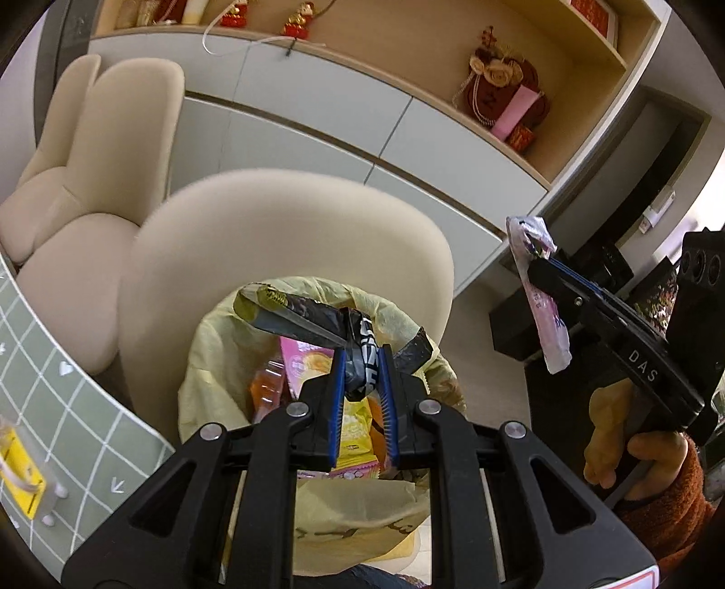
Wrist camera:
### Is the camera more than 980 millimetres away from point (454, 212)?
no

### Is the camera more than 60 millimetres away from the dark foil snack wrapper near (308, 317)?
yes

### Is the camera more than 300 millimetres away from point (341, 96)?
yes

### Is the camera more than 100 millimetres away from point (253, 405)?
yes

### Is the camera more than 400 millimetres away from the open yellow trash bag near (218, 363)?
no

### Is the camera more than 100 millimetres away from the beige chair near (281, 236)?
yes

